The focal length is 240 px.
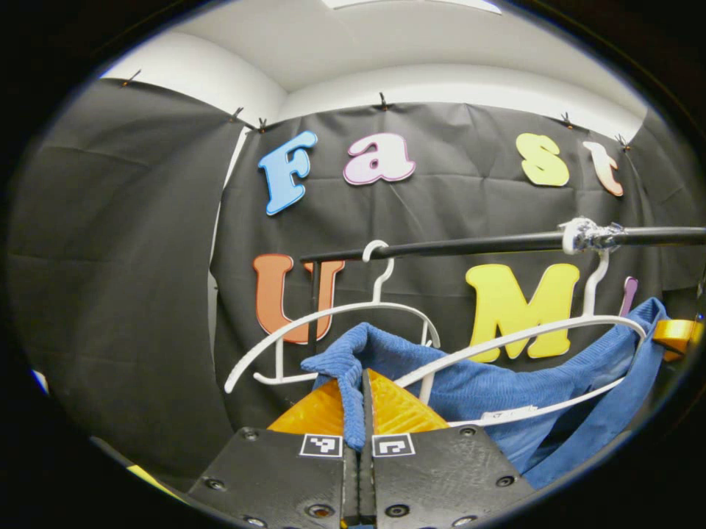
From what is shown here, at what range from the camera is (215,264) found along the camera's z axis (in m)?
0.711

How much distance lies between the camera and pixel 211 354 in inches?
24.51

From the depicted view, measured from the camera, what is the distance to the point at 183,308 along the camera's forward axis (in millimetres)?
579

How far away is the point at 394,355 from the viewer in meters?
0.156

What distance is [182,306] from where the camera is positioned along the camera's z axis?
1.897ft

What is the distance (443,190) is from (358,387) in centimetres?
61.5

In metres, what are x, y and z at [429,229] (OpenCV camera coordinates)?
(0.196, -0.103, 0.579)

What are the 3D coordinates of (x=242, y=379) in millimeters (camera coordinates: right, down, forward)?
(-373, 430, 632)

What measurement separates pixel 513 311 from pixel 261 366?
0.725m

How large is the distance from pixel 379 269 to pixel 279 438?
53.6 centimetres

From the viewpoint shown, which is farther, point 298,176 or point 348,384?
point 298,176

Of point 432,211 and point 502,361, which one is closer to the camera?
point 502,361

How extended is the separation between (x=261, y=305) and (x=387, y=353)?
58.3cm

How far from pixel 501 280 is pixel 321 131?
80.2 centimetres

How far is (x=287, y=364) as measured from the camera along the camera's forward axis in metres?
0.603

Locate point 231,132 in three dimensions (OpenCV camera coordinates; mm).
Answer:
(-506, -621, 729)

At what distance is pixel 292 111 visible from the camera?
138.7 centimetres

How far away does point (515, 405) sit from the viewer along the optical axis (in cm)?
10.6

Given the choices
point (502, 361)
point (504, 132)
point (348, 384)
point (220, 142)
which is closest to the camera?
point (348, 384)

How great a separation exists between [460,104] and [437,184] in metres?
0.463

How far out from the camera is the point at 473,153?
580 millimetres

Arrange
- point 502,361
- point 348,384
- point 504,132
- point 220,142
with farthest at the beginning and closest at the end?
1. point 220,142
2. point 504,132
3. point 502,361
4. point 348,384
